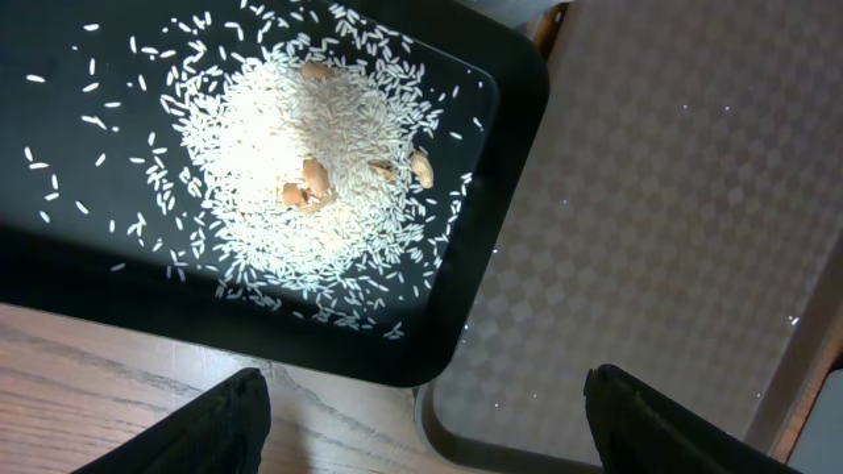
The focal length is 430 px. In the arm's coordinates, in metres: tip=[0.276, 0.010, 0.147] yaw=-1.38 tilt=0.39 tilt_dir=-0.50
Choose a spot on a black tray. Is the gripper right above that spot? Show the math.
Black tray: pixel (59, 256)
Where the gripper would land: (355, 253)
Gap right in the picture ≈ -0.146 m
Gap up in the picture ≈ 0.004 m
Picture right, in the arm's axes = (cos(yaw), sin(yaw)) = (cos(-1.38), sin(-1.38)) = (0.190, -0.982)
Picture up, in the arm's axes = (-sin(yaw), cos(yaw)) = (0.982, 0.190)
Move = gap right · picture right + gap up · picture up = -0.146 · (0.190, -0.982) + 0.004 · (0.982, 0.190) = (-0.024, 0.144) m
New position = tip + move = (0.276, 0.010) + (-0.024, 0.144) = (0.252, 0.154) m
Distance to move = √((-0.024)² + 0.144²) = 0.146 m
Lined up (within 0.02 m)? 0.146 ≥ 0.02, so no
